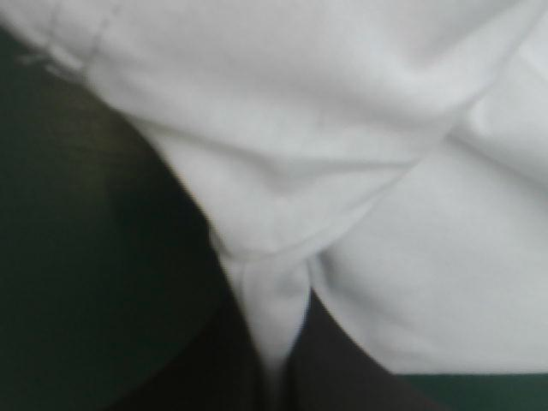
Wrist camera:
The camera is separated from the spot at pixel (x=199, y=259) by 11.4 centimeters.
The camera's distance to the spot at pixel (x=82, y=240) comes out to 11.4 centimeters.
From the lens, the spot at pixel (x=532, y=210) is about 10.9 centimeters away.
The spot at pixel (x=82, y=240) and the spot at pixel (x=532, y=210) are 11.7 centimeters apart.
